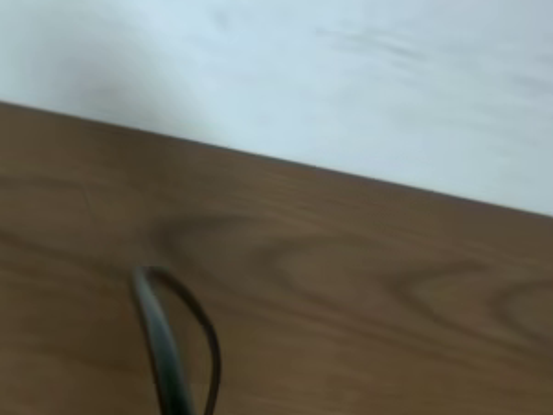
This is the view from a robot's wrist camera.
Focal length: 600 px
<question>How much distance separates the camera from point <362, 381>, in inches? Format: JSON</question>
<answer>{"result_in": 17.8}</answer>
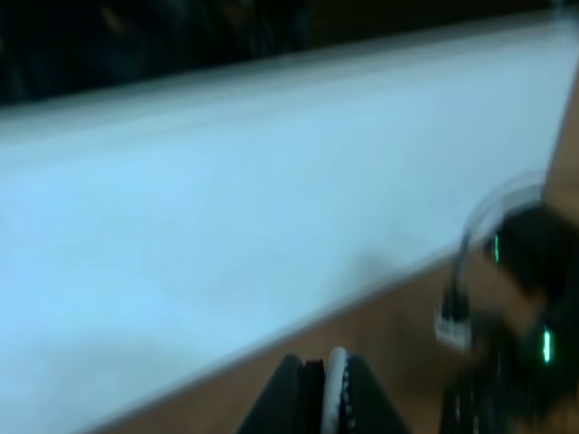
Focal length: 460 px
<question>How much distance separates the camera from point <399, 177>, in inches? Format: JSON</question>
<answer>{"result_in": 26.1}</answer>
